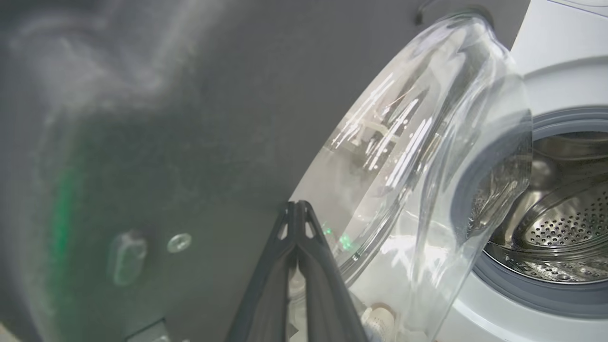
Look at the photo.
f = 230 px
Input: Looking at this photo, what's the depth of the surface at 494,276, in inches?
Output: 15.4
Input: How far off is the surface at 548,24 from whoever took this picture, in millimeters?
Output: 271
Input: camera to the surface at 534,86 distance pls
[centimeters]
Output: 29.6
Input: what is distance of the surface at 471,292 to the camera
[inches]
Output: 16.4
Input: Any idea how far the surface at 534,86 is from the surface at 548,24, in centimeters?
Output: 7.5
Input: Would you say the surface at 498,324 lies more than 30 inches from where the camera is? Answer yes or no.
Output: No.
